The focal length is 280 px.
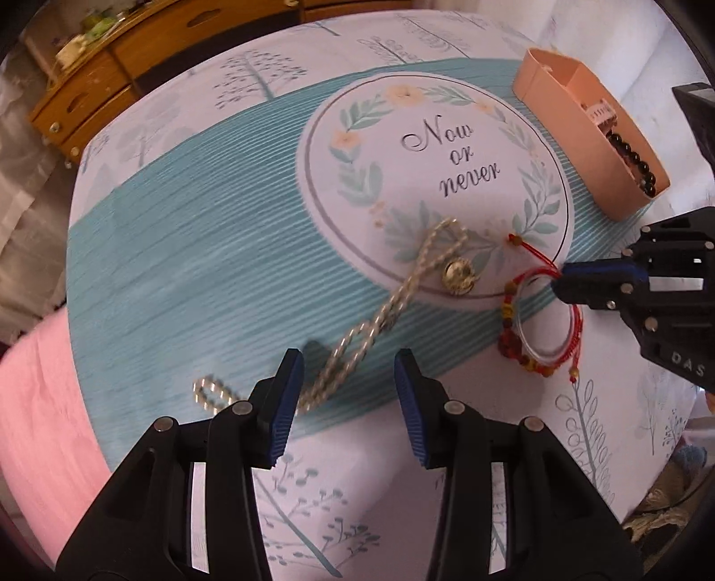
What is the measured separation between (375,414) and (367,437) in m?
0.01

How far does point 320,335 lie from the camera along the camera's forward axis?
0.450 feet

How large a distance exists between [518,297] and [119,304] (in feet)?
0.86

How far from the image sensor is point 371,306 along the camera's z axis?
14.0 centimetres

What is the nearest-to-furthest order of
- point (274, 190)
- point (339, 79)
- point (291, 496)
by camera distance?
point (291, 496) → point (274, 190) → point (339, 79)

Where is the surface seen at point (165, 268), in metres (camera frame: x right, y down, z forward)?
(-0.121, -0.008, 0.149)

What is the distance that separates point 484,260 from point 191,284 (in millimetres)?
173

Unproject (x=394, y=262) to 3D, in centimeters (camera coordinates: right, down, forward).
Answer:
(2.3, -1.0, 14.6)

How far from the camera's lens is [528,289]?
0.14m

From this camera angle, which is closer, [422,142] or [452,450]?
[452,450]

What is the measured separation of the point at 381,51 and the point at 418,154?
5.96 inches

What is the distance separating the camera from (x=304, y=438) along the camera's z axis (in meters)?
0.12

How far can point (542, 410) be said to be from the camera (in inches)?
4.75

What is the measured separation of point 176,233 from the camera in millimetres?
155

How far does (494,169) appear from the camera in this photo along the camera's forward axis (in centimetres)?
16.1

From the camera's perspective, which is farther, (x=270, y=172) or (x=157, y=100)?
(x=157, y=100)

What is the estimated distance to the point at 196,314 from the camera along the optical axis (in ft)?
0.46
